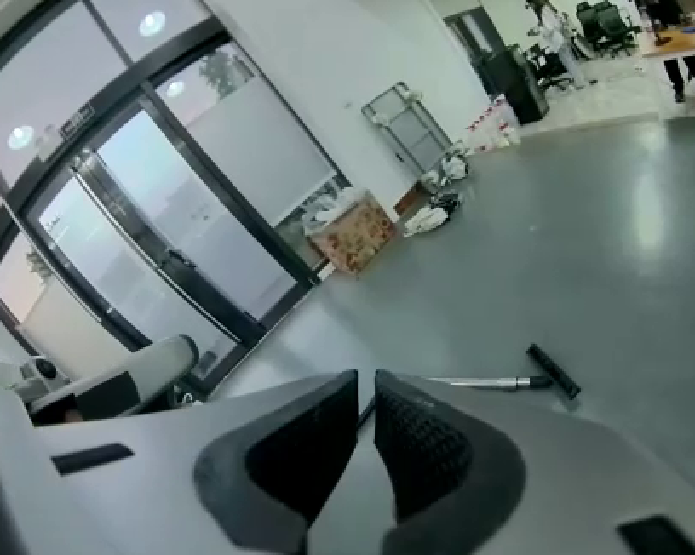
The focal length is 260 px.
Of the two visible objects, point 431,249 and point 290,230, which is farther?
point 290,230

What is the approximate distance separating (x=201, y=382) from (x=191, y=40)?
10.427ft

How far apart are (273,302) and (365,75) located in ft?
7.831

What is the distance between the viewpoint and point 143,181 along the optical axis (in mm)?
1798

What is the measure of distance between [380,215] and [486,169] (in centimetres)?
109.8

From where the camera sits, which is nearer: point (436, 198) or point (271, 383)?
point (271, 383)

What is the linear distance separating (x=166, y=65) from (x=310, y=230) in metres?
2.026

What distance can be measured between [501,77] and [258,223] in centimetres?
366.0

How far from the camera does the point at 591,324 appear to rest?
2.253ft

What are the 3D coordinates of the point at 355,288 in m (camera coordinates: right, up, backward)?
(0.060, -0.090, -2.055)

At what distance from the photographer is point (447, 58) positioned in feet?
7.758

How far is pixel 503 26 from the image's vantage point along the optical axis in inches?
111.67

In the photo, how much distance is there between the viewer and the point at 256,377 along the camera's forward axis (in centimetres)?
200.0

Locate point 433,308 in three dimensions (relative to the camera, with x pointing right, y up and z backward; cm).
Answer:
(45.5, -17.4, -132.4)

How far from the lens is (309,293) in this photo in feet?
8.355

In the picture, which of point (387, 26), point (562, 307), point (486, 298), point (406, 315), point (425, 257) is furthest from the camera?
point (387, 26)

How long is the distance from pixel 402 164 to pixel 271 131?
1.322 meters

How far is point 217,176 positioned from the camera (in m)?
2.001

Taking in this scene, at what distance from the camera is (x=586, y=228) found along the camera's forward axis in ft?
3.053

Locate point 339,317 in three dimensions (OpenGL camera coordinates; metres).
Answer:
(-0.057, -0.292, -1.874)

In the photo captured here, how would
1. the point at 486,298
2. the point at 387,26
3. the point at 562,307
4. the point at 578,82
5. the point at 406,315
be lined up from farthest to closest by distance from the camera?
1. the point at 578,82
2. the point at 387,26
3. the point at 406,315
4. the point at 486,298
5. the point at 562,307

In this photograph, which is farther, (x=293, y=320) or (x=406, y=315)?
(x=293, y=320)

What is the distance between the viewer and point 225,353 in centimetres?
233.5
